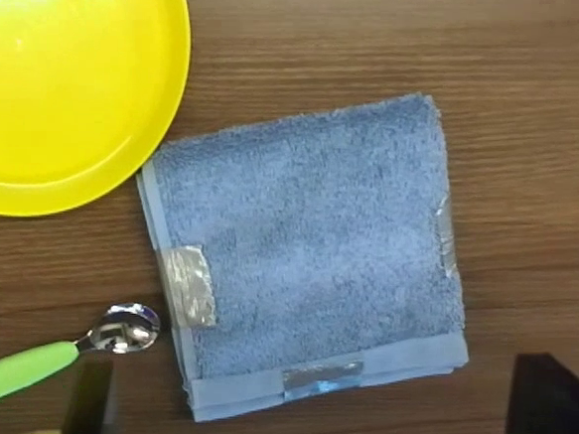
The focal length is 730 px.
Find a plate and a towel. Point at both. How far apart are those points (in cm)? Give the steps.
Plate: pixel (12, 80), depth ≈ 41.0 cm
Towel: pixel (318, 217), depth ≈ 42.7 cm
Gap across the image ≈ 19.0 cm
Depth gap = 42.7 - 41.0 = 1.7 cm
Straight-line distance = √(gap across the image² + depth gap²) = √(19.0² + 1.7²) = 19.1 cm
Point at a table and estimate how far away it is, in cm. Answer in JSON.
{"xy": [538, 238], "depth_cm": 45.7}
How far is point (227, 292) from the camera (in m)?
0.44
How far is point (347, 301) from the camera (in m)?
0.45
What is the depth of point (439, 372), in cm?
46.7
